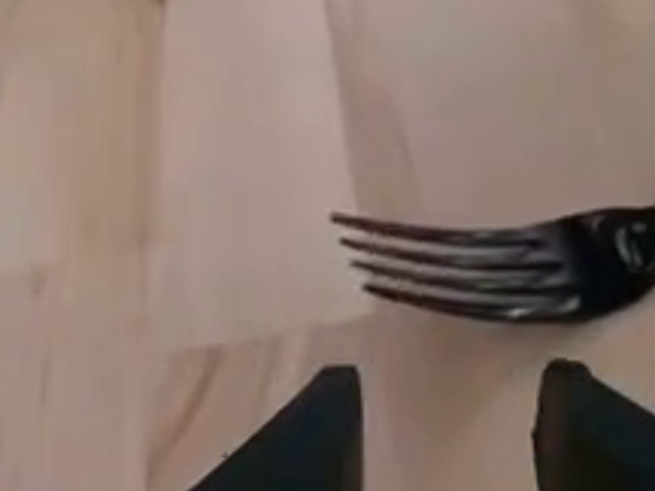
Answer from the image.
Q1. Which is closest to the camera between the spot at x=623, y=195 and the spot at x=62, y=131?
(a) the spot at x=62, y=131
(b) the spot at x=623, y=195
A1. b

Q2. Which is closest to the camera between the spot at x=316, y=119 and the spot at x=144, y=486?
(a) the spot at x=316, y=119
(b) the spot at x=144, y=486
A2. b

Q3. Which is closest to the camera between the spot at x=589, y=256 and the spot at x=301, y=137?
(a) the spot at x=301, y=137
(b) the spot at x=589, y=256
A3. b

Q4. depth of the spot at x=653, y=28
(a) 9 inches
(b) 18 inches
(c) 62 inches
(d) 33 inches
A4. a

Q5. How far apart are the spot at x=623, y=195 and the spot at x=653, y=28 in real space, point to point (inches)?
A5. 2 inches

